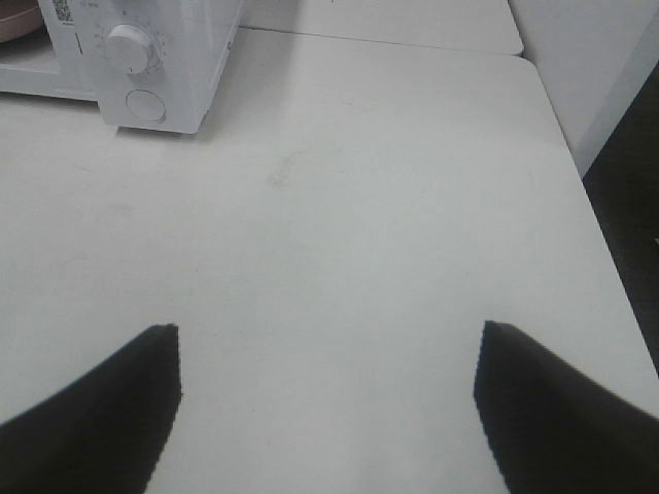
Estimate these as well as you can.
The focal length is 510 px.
what move, relative to the hand itself, reaches the microwave at x=165, y=51
A. left 13.0 cm, then down 5.5 cm, then forward 35.9 cm
B. left 13.0 cm, then up 5.5 cm, then forward 35.9 cm
C. right 13.0 cm, then down 5.5 cm, then forward 35.9 cm
D. right 13.0 cm, then up 5.5 cm, then forward 35.9 cm
-> B.
